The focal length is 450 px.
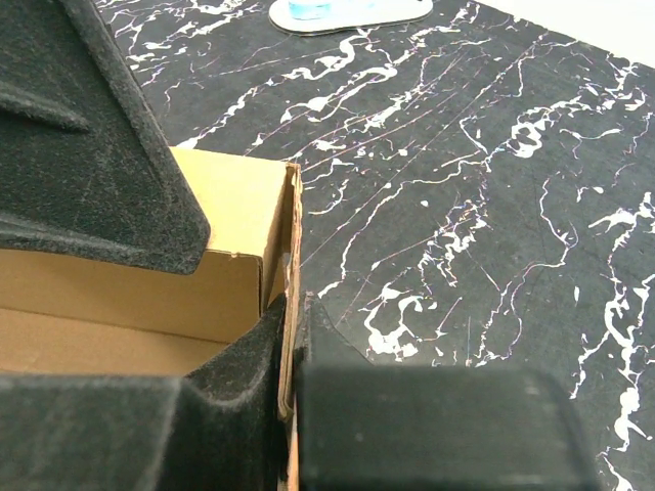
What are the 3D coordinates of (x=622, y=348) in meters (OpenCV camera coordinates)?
(0.156, 0.054, 0.235)

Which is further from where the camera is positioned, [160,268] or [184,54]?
[184,54]

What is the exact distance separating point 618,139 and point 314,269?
265mm

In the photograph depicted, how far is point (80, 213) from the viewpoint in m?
0.080

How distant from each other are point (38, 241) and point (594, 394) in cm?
24.3

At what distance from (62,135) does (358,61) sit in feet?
1.138

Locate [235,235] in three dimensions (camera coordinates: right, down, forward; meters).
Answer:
(-0.021, -0.002, 0.101)

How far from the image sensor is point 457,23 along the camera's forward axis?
43.7cm

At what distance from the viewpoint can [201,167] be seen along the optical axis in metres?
0.109

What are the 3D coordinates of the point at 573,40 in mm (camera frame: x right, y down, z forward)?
(237, -198, 431)

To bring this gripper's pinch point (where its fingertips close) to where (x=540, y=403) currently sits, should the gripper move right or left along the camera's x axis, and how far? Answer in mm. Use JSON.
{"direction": "right", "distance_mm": 27}

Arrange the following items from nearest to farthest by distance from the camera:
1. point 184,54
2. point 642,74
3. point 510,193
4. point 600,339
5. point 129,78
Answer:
point 129,78, point 600,339, point 510,193, point 184,54, point 642,74

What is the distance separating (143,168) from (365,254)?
0.188 m

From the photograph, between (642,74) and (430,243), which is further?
(642,74)

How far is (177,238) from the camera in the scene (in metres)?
0.092

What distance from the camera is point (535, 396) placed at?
33 millimetres

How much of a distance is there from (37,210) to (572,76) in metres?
0.437

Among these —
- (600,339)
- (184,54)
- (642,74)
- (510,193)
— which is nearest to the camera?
(600,339)

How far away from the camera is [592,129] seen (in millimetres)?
347

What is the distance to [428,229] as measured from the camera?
0.276m

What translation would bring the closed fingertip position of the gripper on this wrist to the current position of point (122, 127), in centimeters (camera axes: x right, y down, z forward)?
(-2.5, -4.0, -7.1)

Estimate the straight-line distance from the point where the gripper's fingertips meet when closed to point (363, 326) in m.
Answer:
0.092

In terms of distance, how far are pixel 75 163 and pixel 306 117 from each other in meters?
0.271

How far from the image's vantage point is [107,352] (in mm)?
191

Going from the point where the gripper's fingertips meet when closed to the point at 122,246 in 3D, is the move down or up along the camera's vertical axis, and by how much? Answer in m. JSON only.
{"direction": "up", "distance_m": 0.019}

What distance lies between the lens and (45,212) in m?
0.077
